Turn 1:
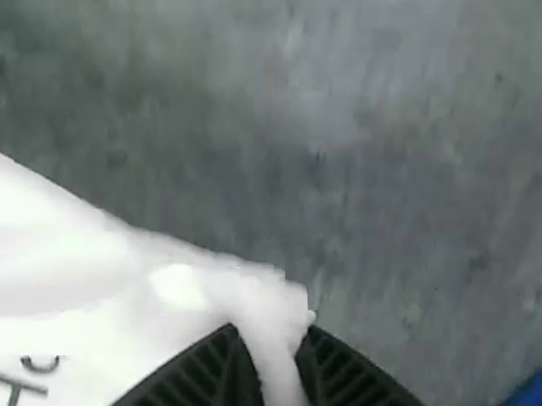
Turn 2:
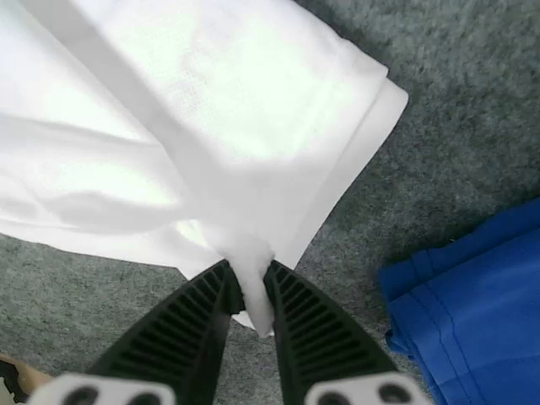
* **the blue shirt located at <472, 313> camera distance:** 165 mm.
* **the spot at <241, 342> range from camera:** 215 mm.
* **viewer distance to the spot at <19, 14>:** 133 mm.
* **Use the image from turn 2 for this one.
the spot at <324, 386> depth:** 75 mm.
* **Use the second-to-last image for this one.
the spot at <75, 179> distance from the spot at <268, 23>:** 83 mm.
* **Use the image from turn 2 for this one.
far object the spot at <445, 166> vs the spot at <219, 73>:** The spot at <445, 166>.
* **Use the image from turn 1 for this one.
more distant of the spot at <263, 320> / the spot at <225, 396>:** The spot at <263, 320>.
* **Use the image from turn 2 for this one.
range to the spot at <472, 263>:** 159 mm.
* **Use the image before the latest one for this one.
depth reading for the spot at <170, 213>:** 218 mm.
